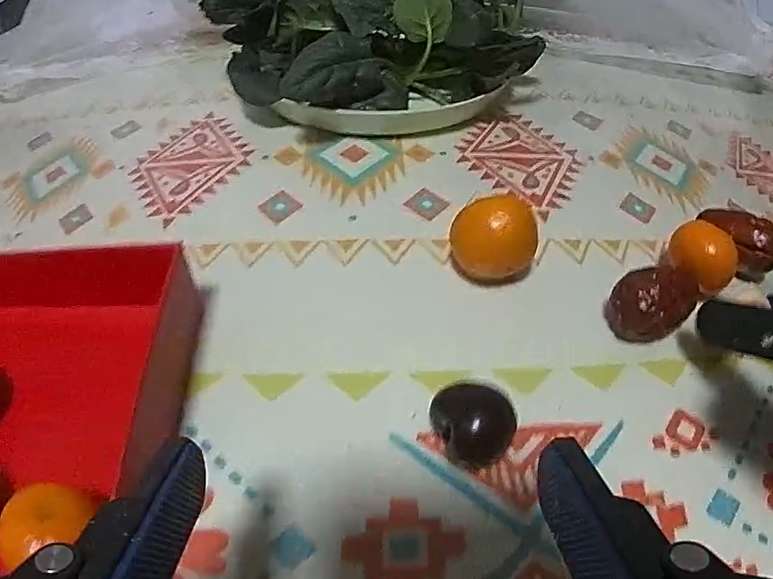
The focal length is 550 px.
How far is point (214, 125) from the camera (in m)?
0.320
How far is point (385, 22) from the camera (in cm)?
28.5
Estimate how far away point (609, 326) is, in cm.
21.3
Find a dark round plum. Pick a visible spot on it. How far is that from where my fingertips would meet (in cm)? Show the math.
Where the fingertips would meet: pixel (371, 441), depth ≈ 13.1 cm
Dark round plum: pixel (471, 422), depth ≈ 16.3 cm
Forward = object depth - fingertip depth = 16.3 - 13.1 = 3.2 cm
Right of the fingertips ≈ 3.0 cm
Down from the fingertips ≈ 0.3 cm
Distance = sqrt(forward^2 + right^2 + down^2) = sqrt(3.2^2 + 3.0^2 + 0.3^2) = 4.4 cm
